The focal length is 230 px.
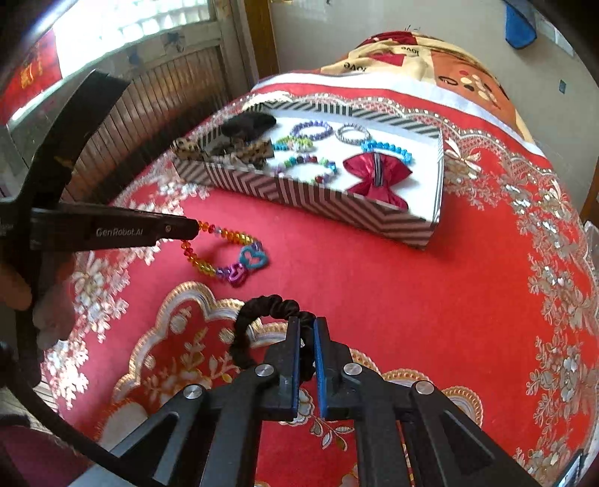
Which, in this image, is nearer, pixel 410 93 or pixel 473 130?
pixel 473 130

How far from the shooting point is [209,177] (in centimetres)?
25.2

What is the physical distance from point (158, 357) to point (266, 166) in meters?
0.249

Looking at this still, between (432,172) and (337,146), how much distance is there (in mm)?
135

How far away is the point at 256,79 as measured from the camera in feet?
2.014

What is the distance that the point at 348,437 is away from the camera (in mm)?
115

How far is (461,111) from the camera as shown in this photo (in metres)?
0.284

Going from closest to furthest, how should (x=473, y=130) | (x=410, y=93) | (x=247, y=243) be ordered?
(x=247, y=243), (x=473, y=130), (x=410, y=93)

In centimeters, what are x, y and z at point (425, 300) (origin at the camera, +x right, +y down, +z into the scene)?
(9.7, 2.7, 16.1)

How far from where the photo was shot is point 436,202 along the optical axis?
0.591 feet

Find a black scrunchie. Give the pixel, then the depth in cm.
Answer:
(262, 304), 14.2 cm

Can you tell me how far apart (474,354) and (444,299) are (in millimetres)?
52

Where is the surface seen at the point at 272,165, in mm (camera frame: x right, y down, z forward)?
(-38, -128, 275)

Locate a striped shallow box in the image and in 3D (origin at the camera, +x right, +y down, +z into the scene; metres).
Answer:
(337,209), at (0.032, -0.049, 0.199)

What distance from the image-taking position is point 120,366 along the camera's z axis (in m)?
0.150

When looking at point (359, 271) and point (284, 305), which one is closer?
point (284, 305)

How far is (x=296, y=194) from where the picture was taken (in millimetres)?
209

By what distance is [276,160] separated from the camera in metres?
0.282

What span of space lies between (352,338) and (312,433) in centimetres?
7.2
